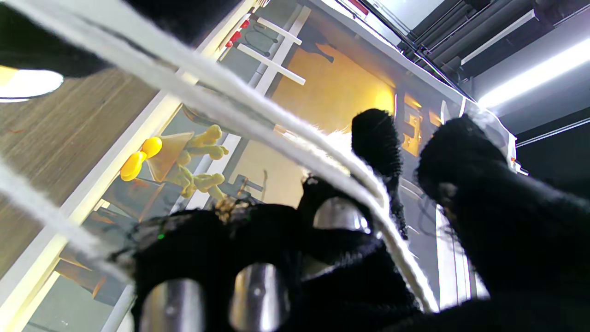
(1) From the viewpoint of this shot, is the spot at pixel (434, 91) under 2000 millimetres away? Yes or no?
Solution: Yes
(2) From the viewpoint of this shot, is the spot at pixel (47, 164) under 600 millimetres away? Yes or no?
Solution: Yes
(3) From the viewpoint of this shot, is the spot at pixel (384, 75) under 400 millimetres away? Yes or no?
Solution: No
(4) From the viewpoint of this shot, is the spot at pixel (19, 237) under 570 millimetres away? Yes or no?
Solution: Yes
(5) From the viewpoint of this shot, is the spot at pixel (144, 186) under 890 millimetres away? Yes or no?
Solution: Yes
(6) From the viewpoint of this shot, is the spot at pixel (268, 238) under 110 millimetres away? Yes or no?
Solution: Yes
